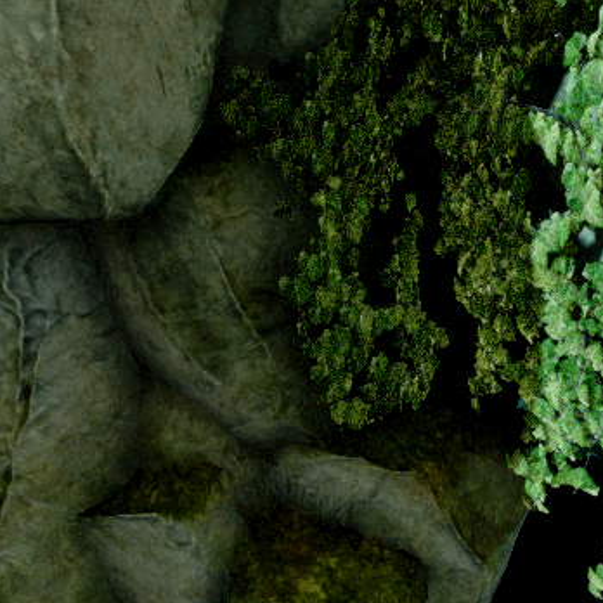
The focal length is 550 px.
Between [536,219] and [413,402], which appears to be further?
[413,402]

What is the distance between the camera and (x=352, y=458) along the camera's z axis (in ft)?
15.9

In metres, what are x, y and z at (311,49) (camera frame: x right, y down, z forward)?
(0.07, -1.90, 4.56)

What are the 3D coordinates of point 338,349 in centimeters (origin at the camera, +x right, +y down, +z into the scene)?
(33, 45, 484)

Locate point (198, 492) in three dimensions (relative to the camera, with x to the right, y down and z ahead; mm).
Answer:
(-911, 1707, 4715)

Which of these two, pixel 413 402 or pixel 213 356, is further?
pixel 413 402

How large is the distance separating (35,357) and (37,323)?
31 centimetres

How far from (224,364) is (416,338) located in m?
2.05

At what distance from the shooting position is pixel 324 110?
15.5ft

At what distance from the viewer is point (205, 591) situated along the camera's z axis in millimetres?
4796

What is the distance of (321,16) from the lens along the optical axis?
4408mm

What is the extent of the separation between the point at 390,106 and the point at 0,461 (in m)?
4.68

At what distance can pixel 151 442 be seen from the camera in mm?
5098

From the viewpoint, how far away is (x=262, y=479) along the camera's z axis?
5091 mm

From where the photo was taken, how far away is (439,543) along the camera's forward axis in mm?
4873

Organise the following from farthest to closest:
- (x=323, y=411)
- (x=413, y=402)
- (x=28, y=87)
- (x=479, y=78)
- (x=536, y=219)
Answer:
(x=413, y=402), (x=323, y=411), (x=536, y=219), (x=479, y=78), (x=28, y=87)

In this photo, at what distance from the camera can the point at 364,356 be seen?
5.23 metres

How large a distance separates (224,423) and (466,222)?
106 inches

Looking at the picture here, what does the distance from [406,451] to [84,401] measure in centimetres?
295

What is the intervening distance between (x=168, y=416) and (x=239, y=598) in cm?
178

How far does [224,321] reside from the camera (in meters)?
4.62

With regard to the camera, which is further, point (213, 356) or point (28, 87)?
point (213, 356)

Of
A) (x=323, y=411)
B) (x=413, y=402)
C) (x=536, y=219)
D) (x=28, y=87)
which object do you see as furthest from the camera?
(x=413, y=402)
